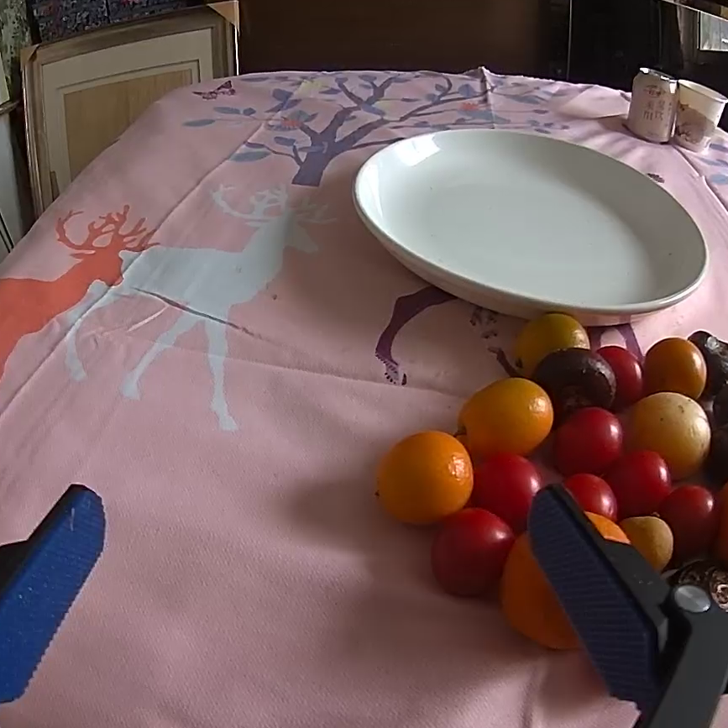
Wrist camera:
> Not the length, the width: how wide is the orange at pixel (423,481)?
1.4 inches
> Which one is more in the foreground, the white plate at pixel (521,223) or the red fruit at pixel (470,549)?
the red fruit
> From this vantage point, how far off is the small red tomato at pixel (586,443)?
7.6 inches
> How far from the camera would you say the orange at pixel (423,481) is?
7.0 inches
